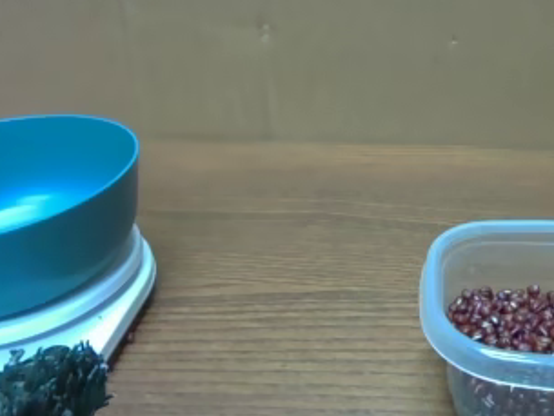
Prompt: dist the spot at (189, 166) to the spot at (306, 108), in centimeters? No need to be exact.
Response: My estimate is 13cm.

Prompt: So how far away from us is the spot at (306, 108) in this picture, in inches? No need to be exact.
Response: The camera is 25in from the spot at (306, 108).

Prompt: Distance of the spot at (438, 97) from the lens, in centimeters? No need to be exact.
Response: About 58cm from the camera.

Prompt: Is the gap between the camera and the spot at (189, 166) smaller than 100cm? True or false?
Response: true

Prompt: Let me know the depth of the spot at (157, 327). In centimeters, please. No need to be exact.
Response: The spot at (157, 327) sits about 40cm away.

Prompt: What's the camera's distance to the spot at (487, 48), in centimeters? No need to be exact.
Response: About 55cm from the camera.

